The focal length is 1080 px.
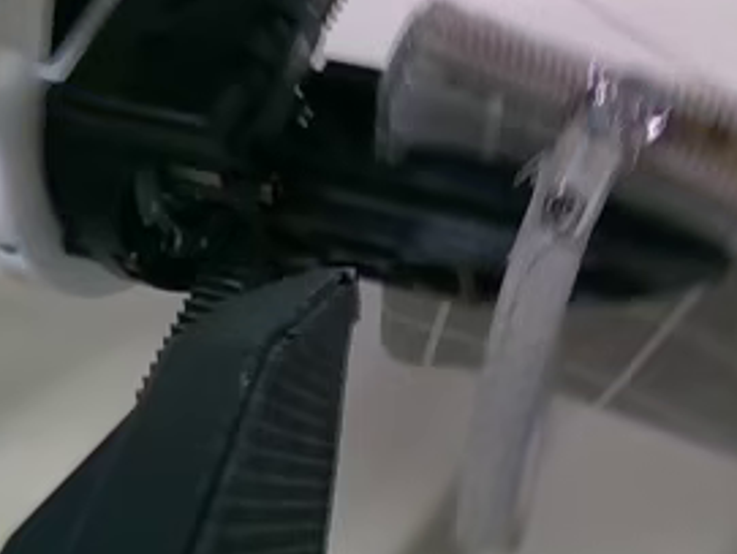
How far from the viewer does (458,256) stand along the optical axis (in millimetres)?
168

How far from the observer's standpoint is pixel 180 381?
7.7cm

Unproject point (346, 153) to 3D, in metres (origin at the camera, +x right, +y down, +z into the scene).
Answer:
(-0.003, -0.020, 0.171)

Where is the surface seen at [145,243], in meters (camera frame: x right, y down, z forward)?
(-0.035, -0.006, 0.179)

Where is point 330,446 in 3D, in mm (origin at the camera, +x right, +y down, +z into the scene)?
(-3, 14, 93)

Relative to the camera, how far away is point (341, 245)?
17.6cm

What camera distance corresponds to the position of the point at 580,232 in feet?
0.457

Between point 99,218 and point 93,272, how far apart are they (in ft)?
0.064

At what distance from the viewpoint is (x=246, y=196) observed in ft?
0.559

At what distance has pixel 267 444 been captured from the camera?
0.244 ft

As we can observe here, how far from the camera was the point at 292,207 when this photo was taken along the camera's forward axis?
0.173 metres

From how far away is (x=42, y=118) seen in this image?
0.541 feet

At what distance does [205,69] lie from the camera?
163mm
